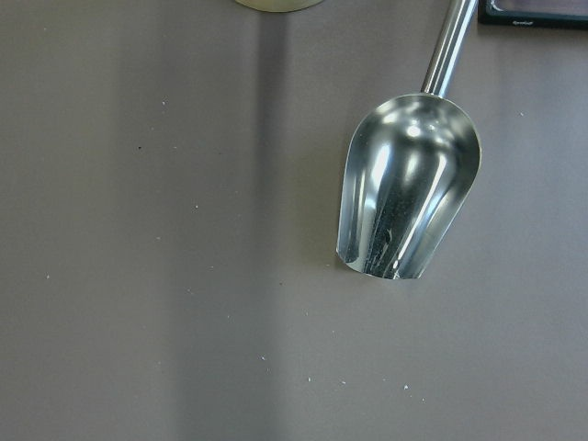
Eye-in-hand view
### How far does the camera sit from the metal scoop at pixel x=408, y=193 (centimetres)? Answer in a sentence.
The metal scoop at pixel x=408, y=193 lies at roughly 33.0 cm from the camera.

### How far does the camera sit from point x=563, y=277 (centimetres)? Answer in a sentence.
Point x=563, y=277 lies at roughly 34.8 cm from the camera.

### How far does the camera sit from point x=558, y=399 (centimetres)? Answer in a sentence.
Point x=558, y=399 lies at roughly 34.8 cm from the camera.

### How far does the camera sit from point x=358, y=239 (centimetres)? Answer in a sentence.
Point x=358, y=239 lies at roughly 33.4 cm from the camera.

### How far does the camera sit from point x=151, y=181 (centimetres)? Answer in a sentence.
Point x=151, y=181 lies at roughly 36.3 cm from the camera.

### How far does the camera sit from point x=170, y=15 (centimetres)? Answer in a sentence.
Point x=170, y=15 lies at roughly 36.3 cm from the camera.

